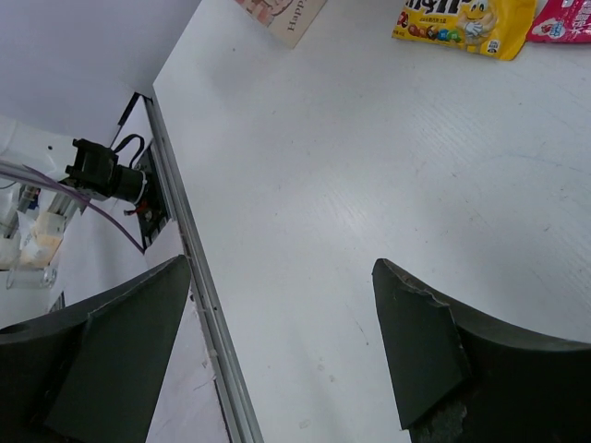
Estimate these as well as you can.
The yellow packet at [491, 28] lies at roughly 10.8 inches from the camera.
Centering the tool tip on the yellow packet at [491, 28] calls for a sideways translation of 6.1 inches right.
